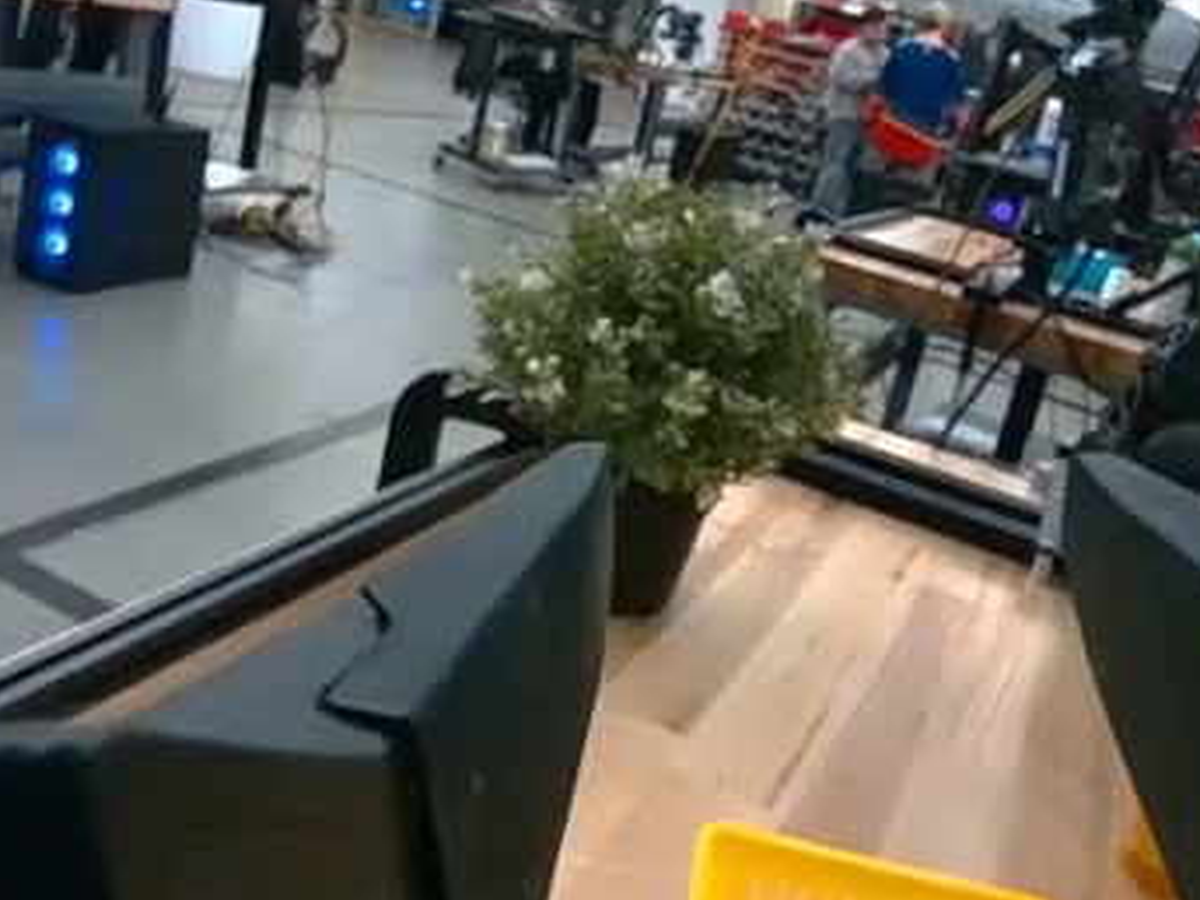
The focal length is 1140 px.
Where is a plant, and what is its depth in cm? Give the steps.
Location: (662, 351)
Edge pixels: (565, 219), (778, 460)
Apparent size = sqrt((778 - 565)^2 + (460 - 219)^2) = 322 px
Physical size: about 15.0 cm
Depth = focal length * physical size / apparent size = 1140 * 15.0 / 322 = 53.1 cm
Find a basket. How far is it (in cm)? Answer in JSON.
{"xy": [781, 884], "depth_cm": 34.2}
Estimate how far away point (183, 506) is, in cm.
217.8
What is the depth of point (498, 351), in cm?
53.4
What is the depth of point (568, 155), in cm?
513.6
